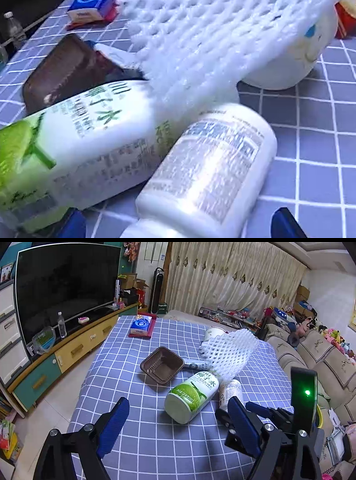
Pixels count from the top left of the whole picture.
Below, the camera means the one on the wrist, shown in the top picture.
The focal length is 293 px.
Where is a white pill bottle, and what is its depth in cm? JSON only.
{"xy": [205, 192], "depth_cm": 11.1}
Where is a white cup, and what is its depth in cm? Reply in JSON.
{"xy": [290, 58], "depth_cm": 16.5}
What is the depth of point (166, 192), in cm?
11.4
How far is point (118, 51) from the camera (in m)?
0.239
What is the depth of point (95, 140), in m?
0.136
